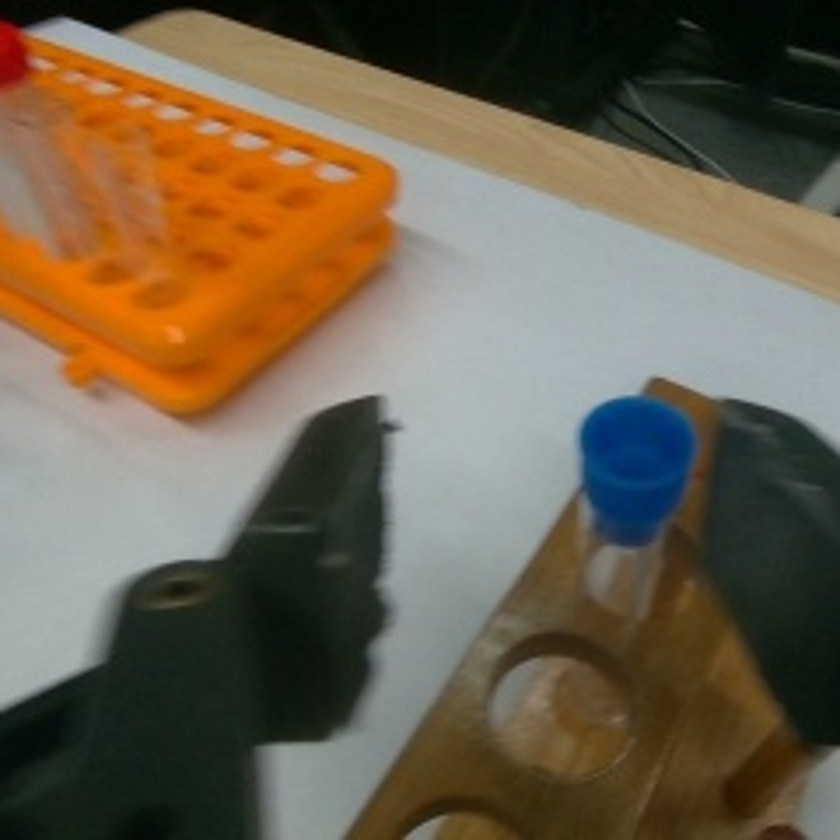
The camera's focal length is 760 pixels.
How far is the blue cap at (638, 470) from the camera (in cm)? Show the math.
Real span ≈ 2.1 cm
Edges: (638, 397), (638, 544)
Span in the image = 544 - 397 = 147 px
Depth = focal length × real span / span in the image = 760 × 2.1 / 147 = 10.9 cm
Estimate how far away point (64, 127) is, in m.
0.22
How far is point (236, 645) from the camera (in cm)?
6.2
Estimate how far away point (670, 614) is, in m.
0.13
